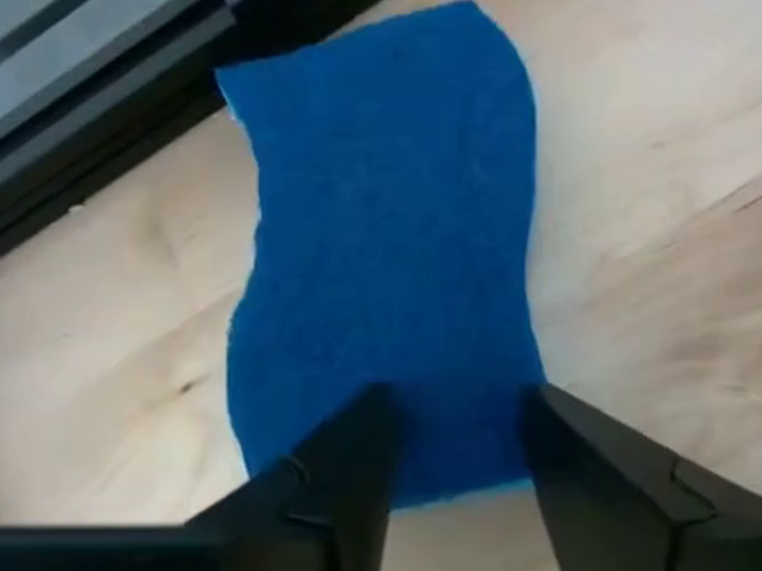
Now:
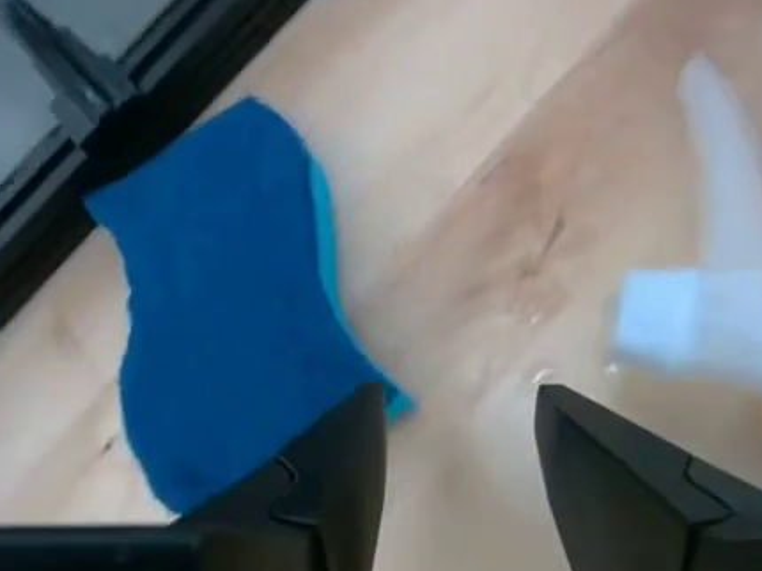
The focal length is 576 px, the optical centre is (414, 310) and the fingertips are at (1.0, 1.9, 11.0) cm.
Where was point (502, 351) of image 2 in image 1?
[717, 441]
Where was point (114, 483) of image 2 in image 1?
[186, 433]
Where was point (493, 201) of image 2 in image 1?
[748, 239]
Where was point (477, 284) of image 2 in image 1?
[701, 342]
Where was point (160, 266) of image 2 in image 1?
[300, 189]
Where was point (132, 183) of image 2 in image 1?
[283, 67]
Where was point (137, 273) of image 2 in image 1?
[270, 191]
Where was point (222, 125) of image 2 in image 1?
[424, 25]
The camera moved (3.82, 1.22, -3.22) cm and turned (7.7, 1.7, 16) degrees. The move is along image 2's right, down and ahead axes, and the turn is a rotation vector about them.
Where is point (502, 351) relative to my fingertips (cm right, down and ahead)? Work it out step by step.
Same point in image 1: (717, 441)
Lens distortion: small
Corrected for the turn = (717, 441) rotated by (-7.7, -1.7, -16) degrees = (740, 432)
Shift in x = 740 - 502 = 238 px
Pixels from centre = 740 - 414 = 326 px
Depth = (focal length * move right - pixels from centre * move ahead) / shift = (576 * 3.82 - 326 * (-3.22)) / 238 = (2200.32 - (-1049.72)) / 238 = 3250.04 / 238 = 13.7 cm
Right of the camera = (x - centre x) * depth / focal length = (502 - 414) * 13.7 / 576 = 2.1 cm
Down from the camera = (y - centre y) * depth / focal length = (351 - 310) * 13.7 / 576 = 1.0 cm
From the fingertips = (right, down, depth) - fingertips = (2.1, 1.0, 13.7) - (1.0, 1.9, 11.0) = (1.1, -0.9, 2.7) cm
Between the fingers? no
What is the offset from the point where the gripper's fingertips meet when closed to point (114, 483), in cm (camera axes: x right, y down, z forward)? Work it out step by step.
Same point in image 1: (186, 433)
Lens distortion: small
Corrected for the turn = (186, 433) rotated by (-7.7, -1.7, -16) degrees = (212, 583)
Shift in y = 583 - 483 = 100 px
Pixels from centre = 583 - 310 = 273 px
Depth = (focal length * move down - pixels from centre * move ahead) / shift = (576 * 1.22 - 273 * (-3.22)) / 100 = (702.72 - (-879.06)) / 100 = 1581.78 / 100 = 15.8 cm
Right of the camera = (x - centre x) * depth / focal length = (114 - 414) * 15.8 / 576 = -8.2 cm
Down from the camera = (y - centre y) * depth / focal length = (483 - 310) * 15.8 / 576 = 4.7 cm
From the fingertips = (right, down, depth) - fingertips = (-8.2, 4.7, 15.8) - (1.0, 1.9, 11.0) = (-9.2, 2.8, 4.8) cm
Between the fingers? no
